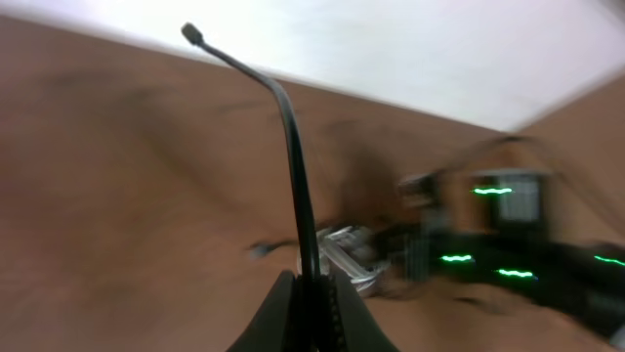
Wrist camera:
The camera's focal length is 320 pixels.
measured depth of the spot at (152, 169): 40.0cm
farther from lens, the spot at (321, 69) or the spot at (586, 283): the spot at (321, 69)
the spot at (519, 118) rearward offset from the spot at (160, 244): 50.6cm
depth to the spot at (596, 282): 26.5cm
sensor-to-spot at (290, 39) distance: 50.8cm
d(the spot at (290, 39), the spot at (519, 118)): 71.4cm
